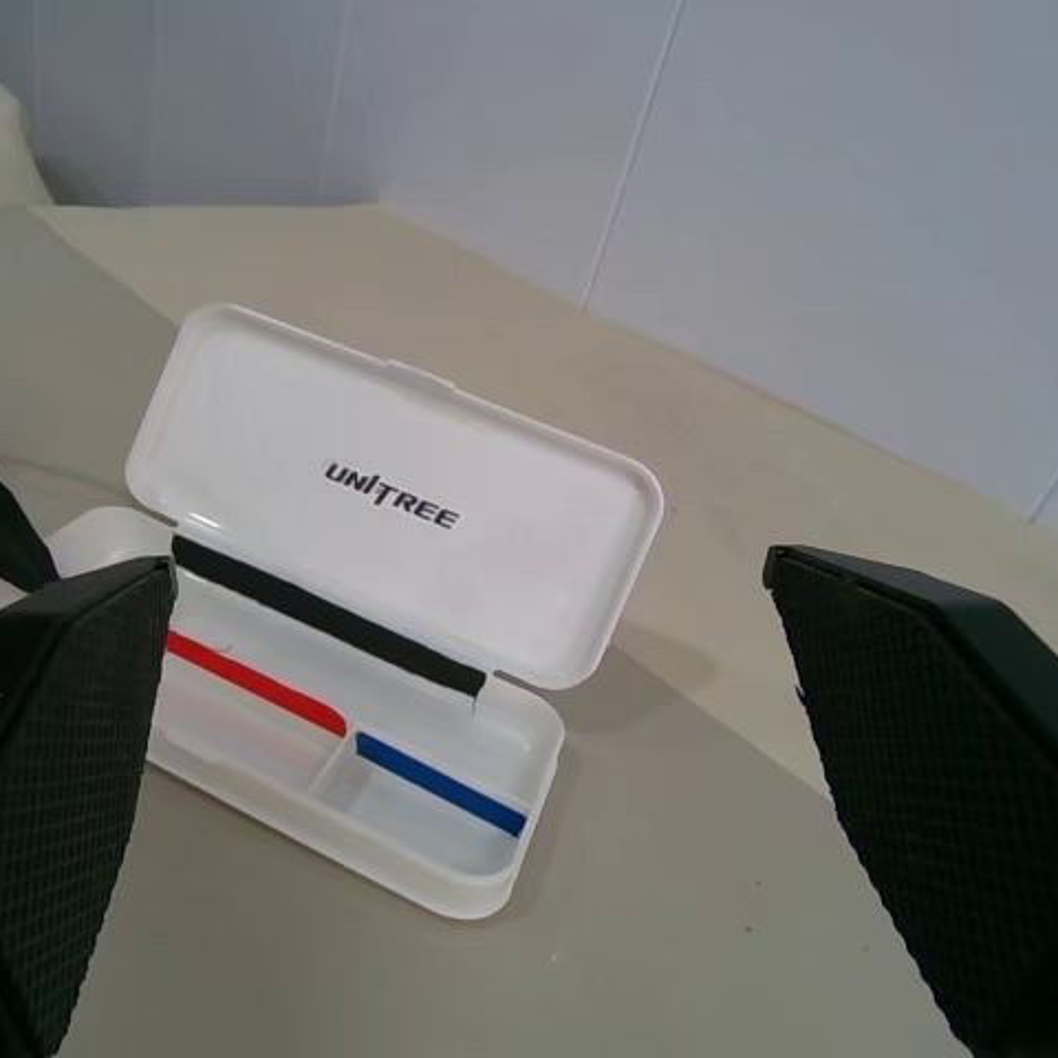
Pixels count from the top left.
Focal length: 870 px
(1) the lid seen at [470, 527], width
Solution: About 83mm
